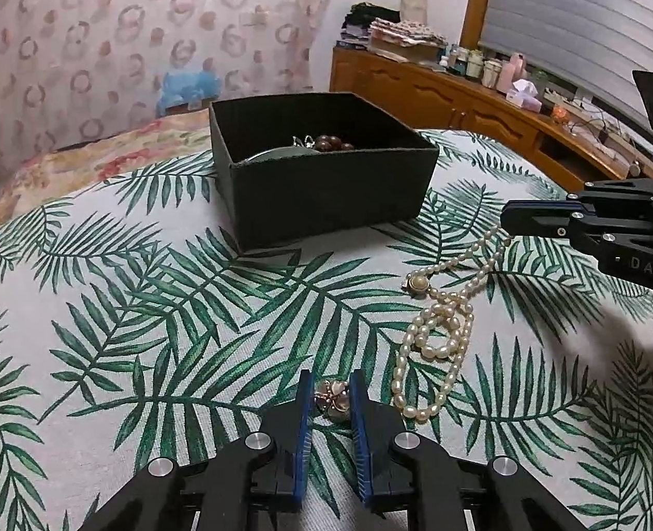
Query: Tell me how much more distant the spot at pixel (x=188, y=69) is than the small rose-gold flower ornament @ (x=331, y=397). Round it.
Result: 56 inches
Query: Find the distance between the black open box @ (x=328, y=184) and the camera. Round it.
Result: 7 inches
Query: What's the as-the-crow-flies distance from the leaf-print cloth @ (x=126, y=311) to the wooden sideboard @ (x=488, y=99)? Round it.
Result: 57 inches
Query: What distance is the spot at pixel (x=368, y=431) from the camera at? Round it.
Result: 3 inches
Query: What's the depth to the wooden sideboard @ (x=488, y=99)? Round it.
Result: 43 inches
